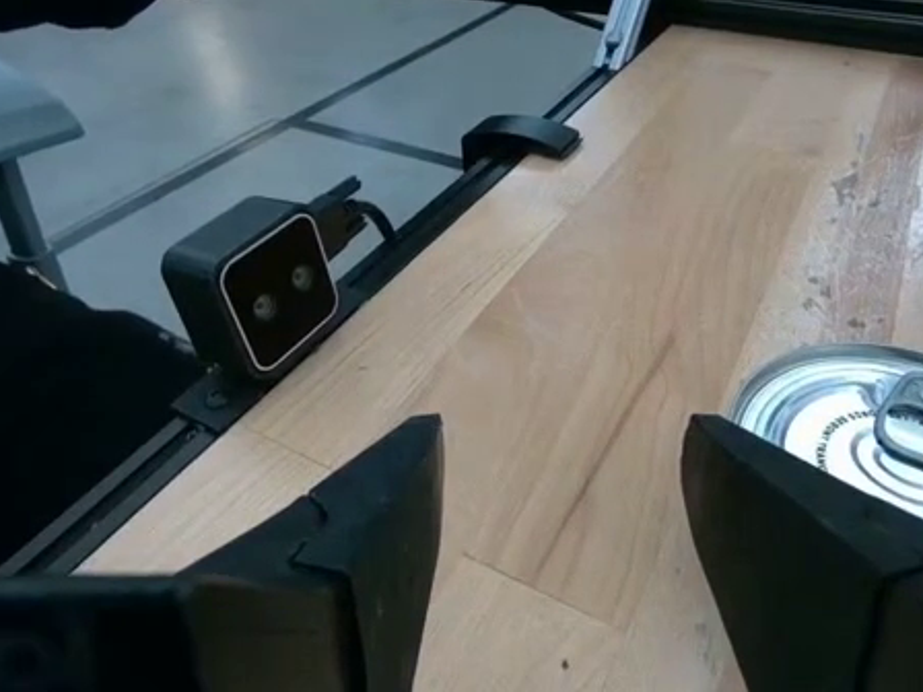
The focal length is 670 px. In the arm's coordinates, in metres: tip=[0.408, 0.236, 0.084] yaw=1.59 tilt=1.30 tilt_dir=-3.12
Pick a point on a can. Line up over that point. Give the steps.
Can: pixel (878, 412)
Going straight down, the gripper lands at: (552, 675)
Gap right in the image ≈ 0.087 m
Gap up in the image ≈ 0.047 m
Image right, in the arm's axes = (cos(yaw), sin(yaw)) = (cos(1.59), sin(1.59)) = (-0.019, 1.000)
Image up, in the arm's axes = (-sin(yaw), cos(yaw)) = (-1.000, -0.019)
Move = gap right × image right + gap up × image up = 0.087 × (-0.019, 1.000) + 0.047 × (-1.000, -0.019) = (-0.049, 0.086) m
Target = tip + move = (0.408, 0.236) + (-0.049, 0.086) = (0.359, 0.322) m
Length of the move = √((-0.049)² + 0.086²) = 0.099 m
Already lined up (within 0.02 m)? 0.099 ≥ 0.02, so no
